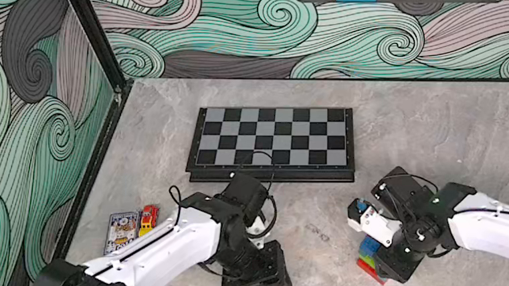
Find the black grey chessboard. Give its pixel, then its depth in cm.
(291, 144), 106.1 cm
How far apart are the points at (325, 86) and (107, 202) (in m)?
0.565
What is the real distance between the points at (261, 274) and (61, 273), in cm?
35.1
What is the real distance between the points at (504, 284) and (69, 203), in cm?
91.2
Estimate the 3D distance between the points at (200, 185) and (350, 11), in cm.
51.4
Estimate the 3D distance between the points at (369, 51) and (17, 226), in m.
0.832
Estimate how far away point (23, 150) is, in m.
0.899
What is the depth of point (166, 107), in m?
1.185
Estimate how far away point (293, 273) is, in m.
0.912
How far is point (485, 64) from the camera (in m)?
1.248
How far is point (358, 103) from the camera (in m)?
1.197
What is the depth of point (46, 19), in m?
0.976
